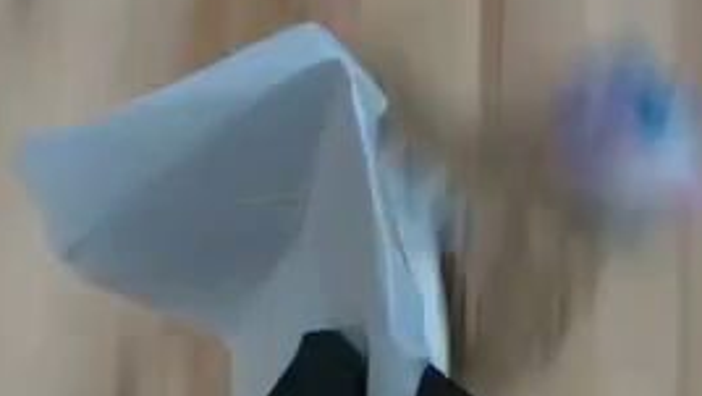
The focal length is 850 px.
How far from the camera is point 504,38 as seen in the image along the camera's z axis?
30.0 cm

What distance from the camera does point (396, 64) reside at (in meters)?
0.28

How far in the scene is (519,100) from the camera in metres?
0.29

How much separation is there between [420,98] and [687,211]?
100 mm

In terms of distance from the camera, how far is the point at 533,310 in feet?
0.84

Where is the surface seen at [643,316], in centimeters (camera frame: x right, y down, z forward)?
(9.2, 3.8, 27.6)

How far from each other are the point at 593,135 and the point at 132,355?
0.15 m

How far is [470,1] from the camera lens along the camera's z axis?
0.987ft

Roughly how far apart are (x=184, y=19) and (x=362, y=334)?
7.27 inches

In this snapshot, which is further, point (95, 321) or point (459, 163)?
point (459, 163)

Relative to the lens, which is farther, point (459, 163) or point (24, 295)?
point (459, 163)

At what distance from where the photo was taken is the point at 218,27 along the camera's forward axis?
0.27 metres

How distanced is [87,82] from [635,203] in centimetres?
17.6

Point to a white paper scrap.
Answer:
(239, 182)

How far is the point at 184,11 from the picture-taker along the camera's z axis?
26.5 cm

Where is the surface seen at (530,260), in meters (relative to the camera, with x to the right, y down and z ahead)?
(0.054, 0.019, 0.264)

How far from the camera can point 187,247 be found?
0.15m
